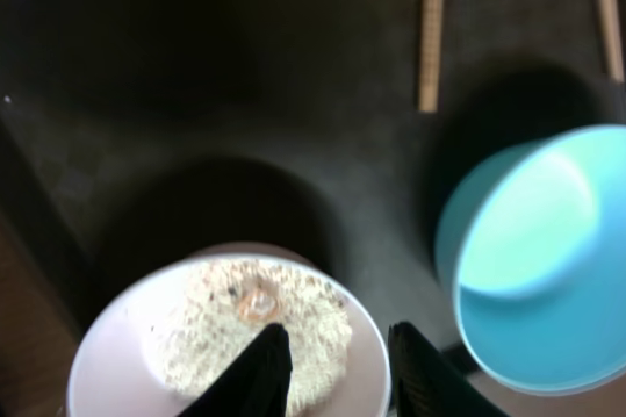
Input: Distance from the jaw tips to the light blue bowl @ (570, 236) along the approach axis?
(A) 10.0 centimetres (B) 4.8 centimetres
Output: A
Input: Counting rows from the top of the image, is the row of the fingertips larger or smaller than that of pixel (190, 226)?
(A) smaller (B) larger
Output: B
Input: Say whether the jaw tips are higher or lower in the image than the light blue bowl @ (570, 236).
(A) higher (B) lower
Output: B
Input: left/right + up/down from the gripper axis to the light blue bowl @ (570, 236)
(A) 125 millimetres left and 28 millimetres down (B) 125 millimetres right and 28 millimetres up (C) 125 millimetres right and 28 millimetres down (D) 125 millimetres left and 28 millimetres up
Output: C
